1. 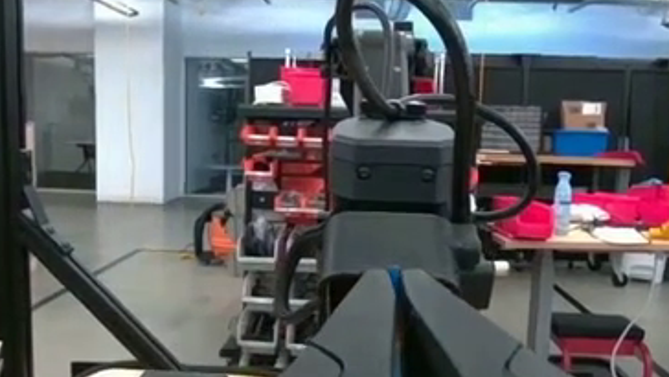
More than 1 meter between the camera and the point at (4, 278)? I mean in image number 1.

nope

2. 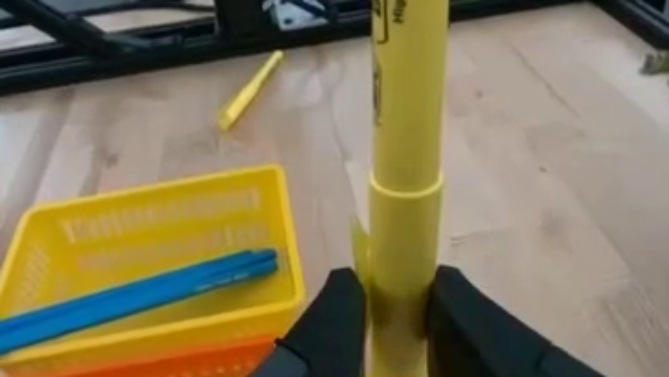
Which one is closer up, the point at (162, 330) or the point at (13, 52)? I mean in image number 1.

The point at (13, 52).

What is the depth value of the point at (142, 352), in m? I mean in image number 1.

Approximately 0.57 meters.

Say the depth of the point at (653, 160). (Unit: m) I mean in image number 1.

That's 4.41 meters.

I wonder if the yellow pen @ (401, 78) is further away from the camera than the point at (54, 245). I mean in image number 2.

nope

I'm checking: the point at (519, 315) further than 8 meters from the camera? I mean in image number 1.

nope

